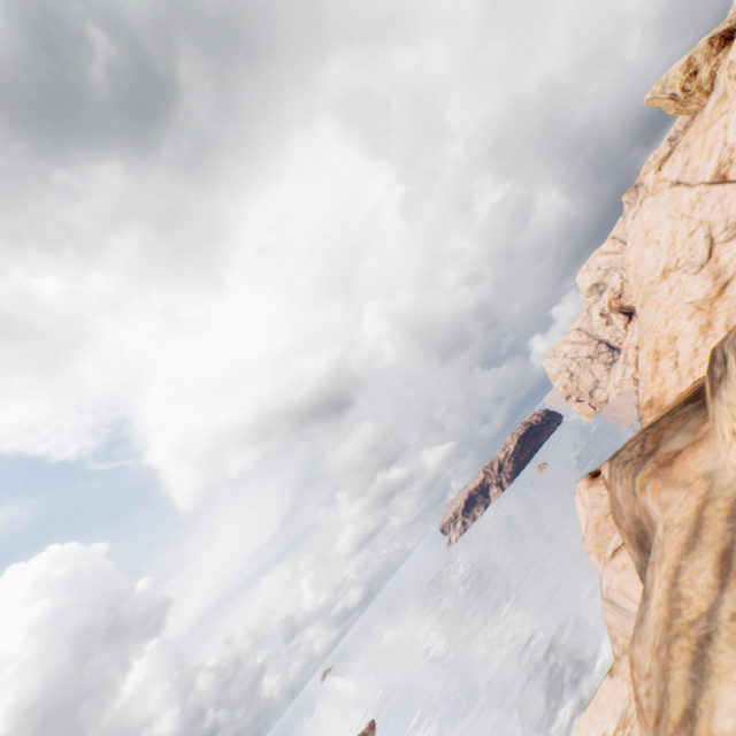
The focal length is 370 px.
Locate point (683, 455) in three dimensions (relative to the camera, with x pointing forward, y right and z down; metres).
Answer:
(7.50, 6.43, 1.79)

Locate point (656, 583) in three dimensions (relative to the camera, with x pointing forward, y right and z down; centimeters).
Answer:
(652, 510, 382)

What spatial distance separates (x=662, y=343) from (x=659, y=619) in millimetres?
12293

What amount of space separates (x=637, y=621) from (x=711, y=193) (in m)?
15.2

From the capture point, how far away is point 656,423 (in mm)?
9375

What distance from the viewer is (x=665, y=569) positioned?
6.33 m

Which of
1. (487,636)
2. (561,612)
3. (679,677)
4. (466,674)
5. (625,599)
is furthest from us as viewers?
(487,636)

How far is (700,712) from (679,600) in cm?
147

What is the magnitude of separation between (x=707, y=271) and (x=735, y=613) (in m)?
13.6

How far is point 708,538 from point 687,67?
9668cm

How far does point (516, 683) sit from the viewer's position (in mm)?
56156

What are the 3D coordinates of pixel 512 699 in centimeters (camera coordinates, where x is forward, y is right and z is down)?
(5416, 2124, 4883)

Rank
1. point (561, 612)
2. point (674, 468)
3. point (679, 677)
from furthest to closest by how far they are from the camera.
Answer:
point (561, 612) > point (674, 468) > point (679, 677)

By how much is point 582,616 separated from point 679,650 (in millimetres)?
64492

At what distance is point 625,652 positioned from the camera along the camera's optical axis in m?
12.5

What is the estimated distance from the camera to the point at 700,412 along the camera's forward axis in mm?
7867

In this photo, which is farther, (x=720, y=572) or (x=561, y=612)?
(x=561, y=612)

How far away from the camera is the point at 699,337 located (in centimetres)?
1353

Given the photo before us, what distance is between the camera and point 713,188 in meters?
13.6

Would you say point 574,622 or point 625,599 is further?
point 574,622

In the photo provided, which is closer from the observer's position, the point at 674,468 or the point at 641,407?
the point at 674,468

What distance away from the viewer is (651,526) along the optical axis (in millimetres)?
7887

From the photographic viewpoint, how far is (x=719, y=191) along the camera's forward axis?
43.9 ft
